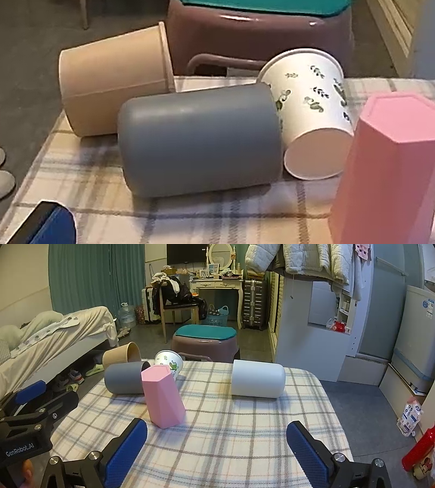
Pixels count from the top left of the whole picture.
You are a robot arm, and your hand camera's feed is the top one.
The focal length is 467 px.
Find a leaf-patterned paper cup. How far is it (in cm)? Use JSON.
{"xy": [312, 108], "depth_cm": 32.0}
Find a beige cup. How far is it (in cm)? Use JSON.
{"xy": [112, 82], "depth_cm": 33.5}
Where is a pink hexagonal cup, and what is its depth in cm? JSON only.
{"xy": [388, 181], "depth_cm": 23.4}
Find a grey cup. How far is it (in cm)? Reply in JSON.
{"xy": [200, 140], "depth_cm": 28.8}
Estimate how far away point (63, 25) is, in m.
1.86
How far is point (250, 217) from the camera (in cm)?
30.1
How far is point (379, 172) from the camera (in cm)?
23.6
